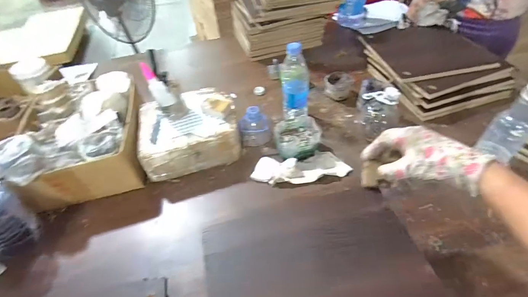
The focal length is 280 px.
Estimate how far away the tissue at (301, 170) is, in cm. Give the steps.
Opposite edges: (250, 178), (352, 168)
True span ≈ 24.0 cm
Span in the image = √((352 - 250)² + (178 - 168)²) = 102 px
Distance = focal length × true span / span in the image = 280 × 24.0 / 102 = 65.9 cm
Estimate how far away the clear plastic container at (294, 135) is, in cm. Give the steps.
Opposite edges: (274, 137), (321, 137)
True span ≈ 11.5 cm
Span in the image = 321 - 274 = 47 px
Distance = focal length × true span / span in the image = 280 × 11.5 / 47 = 68.5 cm
